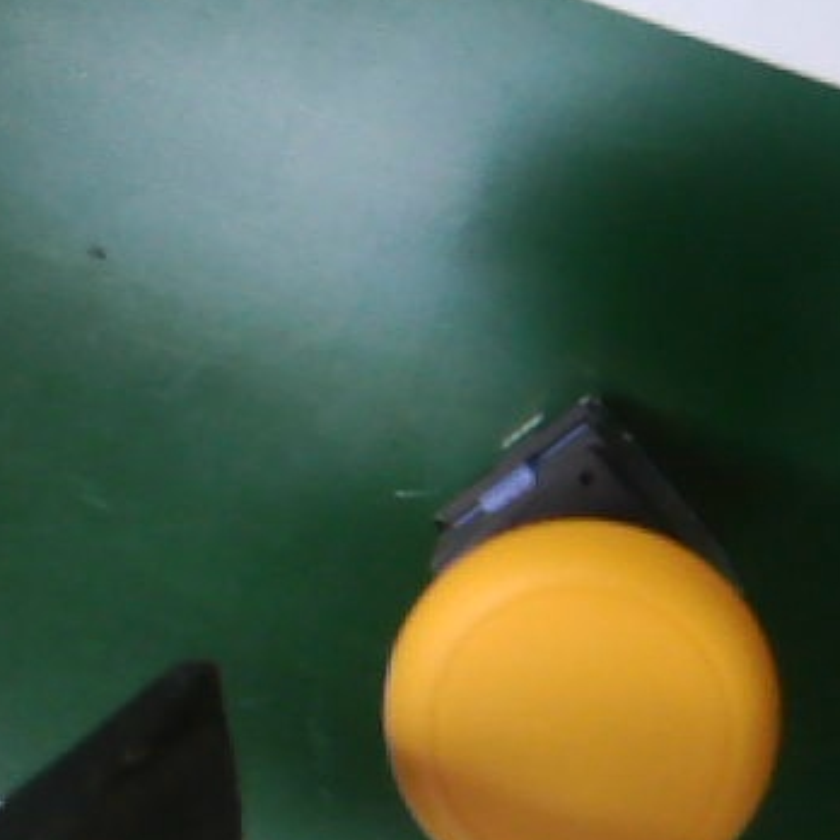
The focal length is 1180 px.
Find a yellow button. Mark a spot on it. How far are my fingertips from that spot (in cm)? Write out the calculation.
Where the fingertips would meet: at (603, 742), depth ≈ 11.7 cm
Yellow button: at (585, 710), depth ≈ 11.2 cm
Forward = object depth − fingertip depth = 11.2 − 11.7 = -0.5 cm
Right of the fingertips ≈ -0.2 cm
Down from the fingertips ≈ -0.4 cm
Distance = √(forward² + right² + down²) = √((-0.5)² + (-0.2)² + (-0.4)²) = 0.7 cm
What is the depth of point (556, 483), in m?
0.169
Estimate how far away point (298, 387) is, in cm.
18.9
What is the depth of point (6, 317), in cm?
18.8
